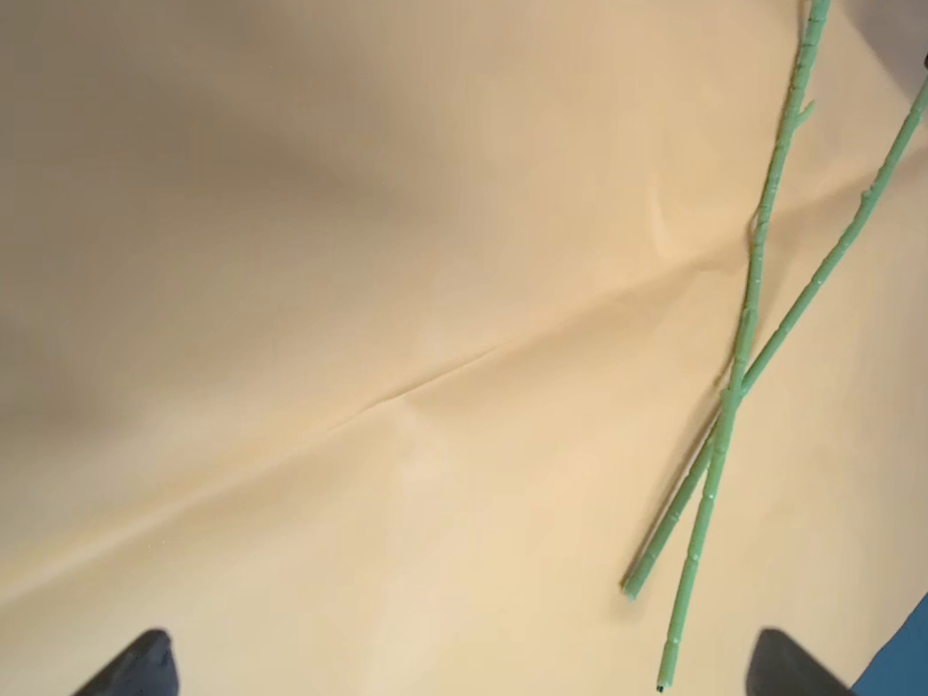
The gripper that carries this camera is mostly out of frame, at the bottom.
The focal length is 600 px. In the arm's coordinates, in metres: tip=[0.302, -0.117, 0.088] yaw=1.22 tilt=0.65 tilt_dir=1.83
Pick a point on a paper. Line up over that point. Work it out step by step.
Paper: at (193, 178)
Going straight down, the gripper lands at: (294, 504)
Error right in the image ≈ -0.022 m
Error up in the image ≈ 0.078 m
Image right, in the arm's axes = (cos(yaw), sin(yaw)) = (cos(1.22), sin(1.22)) = (0.344, 0.939)
Image up, in the arm's axes = (-sin(yaw), cos(yaw)) = (-0.939, 0.344)
Move = error right × image right + error up × image up = -0.022 × (0.344, 0.939) + 0.078 × (-0.939, 0.344) = (-0.081, 0.006) m
New position = tip + move = (0.302, -0.117) + (-0.081, 0.006) = (0.221, -0.111) m
Length of the move = √((-0.081)² + 0.006²) = 0.081 m
Already lined up (within 0.02 m)? 0.081 ≥ 0.02, so no
